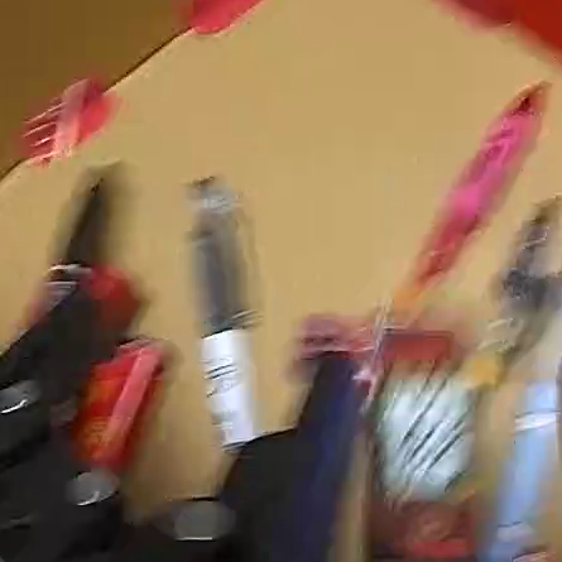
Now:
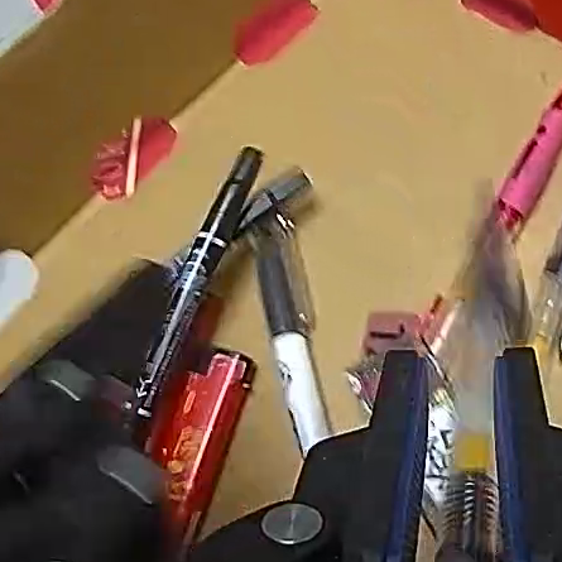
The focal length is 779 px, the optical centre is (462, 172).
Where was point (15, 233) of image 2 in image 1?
out of view
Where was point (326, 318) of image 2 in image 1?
[270, 315]
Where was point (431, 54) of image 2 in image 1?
[390, 43]
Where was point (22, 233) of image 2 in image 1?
out of view
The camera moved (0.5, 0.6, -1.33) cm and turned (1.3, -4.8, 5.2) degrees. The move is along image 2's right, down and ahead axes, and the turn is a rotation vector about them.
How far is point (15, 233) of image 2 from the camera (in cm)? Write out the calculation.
Same point in image 1: out of view, so can't triangulate
Estimated depth ≈ 25.8 cm
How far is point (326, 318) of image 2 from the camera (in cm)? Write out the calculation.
Same point in image 1: (270, 315)
Lens distortion: too large to triangulate
Estimated depth ≈ 23.7 cm
